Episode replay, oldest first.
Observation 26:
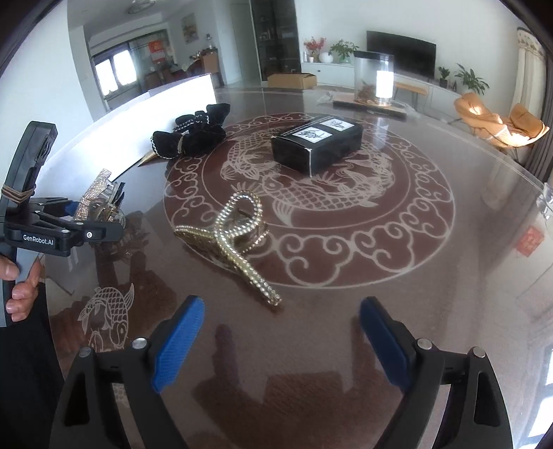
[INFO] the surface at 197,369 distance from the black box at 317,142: 0.218 m
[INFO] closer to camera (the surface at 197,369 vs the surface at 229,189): the surface at 197,369
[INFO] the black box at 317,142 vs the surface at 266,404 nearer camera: the surface at 266,404
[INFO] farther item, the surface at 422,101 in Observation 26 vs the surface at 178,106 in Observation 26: the surface at 422,101 in Observation 26
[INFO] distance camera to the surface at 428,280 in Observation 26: 0.126 m
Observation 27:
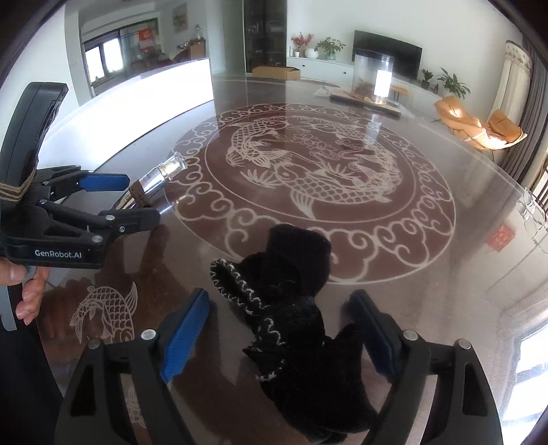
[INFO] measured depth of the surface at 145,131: 0.282 m
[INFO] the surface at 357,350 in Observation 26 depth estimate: 0.104 m
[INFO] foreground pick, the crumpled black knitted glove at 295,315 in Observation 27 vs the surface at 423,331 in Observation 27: the crumpled black knitted glove at 295,315 in Observation 27
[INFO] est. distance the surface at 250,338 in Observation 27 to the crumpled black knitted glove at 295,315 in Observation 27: 0.048 m
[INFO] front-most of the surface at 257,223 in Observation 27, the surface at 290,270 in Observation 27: the surface at 290,270 in Observation 27
